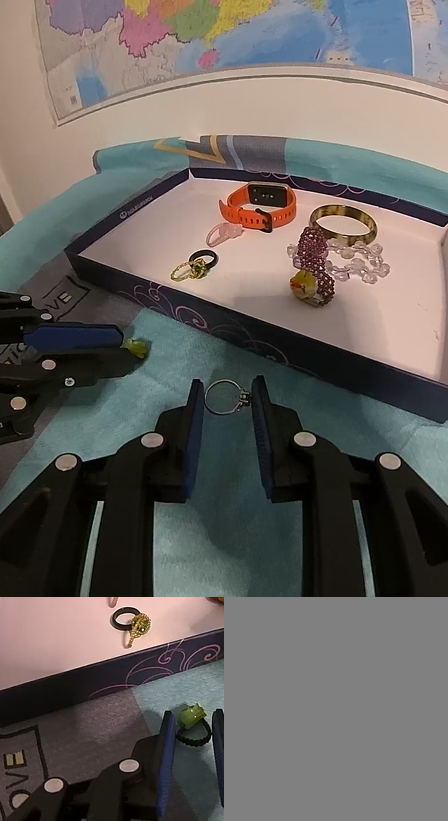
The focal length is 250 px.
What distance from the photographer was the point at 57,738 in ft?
0.47

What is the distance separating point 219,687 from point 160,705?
3.9cm

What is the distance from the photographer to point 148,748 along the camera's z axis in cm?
9.9

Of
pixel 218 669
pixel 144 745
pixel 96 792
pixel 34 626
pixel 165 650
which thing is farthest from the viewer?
pixel 34 626

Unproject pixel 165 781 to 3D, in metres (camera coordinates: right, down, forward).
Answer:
(0.017, 0.026, 0.084)

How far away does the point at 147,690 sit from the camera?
5.84 inches

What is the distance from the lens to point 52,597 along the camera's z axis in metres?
0.20

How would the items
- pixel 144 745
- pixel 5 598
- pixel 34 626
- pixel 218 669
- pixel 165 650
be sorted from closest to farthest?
pixel 144 745, pixel 165 650, pixel 218 669, pixel 34 626, pixel 5 598

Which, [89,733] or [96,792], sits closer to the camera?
[96,792]

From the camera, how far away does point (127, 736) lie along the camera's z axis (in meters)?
0.14

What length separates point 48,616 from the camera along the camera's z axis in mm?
192

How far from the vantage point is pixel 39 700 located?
0.14 meters

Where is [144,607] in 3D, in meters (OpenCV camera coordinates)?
(0.023, -0.079, 0.182)

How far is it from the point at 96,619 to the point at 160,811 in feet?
0.49

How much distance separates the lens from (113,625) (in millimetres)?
174

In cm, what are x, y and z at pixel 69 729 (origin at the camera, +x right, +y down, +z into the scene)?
(-2.5, 1.2, 14.4)

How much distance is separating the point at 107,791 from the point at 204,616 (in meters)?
0.15

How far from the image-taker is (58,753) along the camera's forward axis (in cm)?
13.8

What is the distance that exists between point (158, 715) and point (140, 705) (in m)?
0.01

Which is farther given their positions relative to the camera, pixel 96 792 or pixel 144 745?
pixel 144 745

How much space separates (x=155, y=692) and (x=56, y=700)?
0.193 ft

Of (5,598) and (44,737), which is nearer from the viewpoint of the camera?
(44,737)

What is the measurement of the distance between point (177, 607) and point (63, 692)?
11.2 cm
